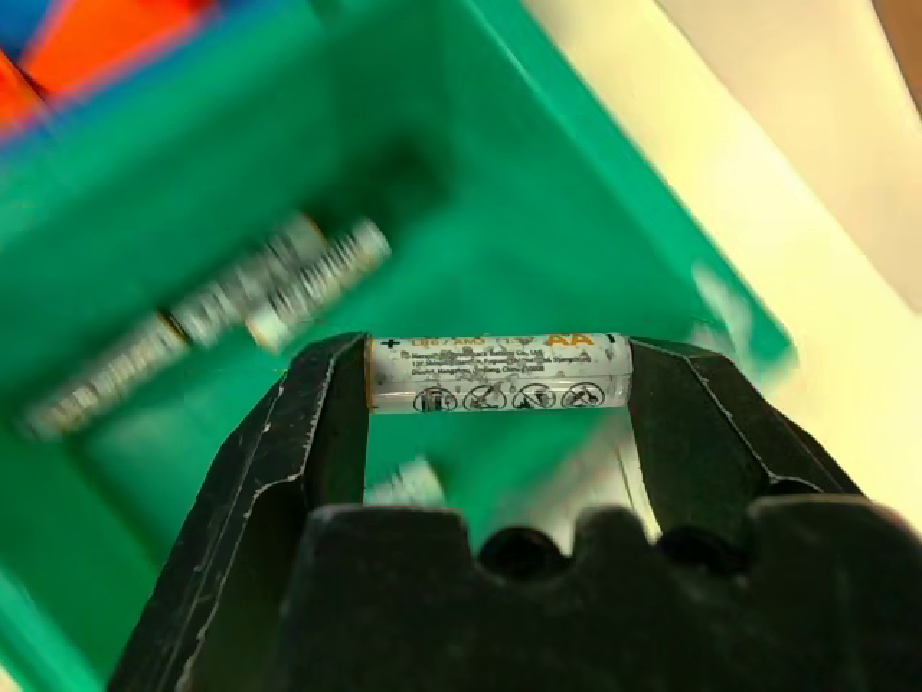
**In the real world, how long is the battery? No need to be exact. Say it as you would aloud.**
two inches

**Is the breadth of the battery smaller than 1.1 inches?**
yep

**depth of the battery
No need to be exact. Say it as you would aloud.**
four inches

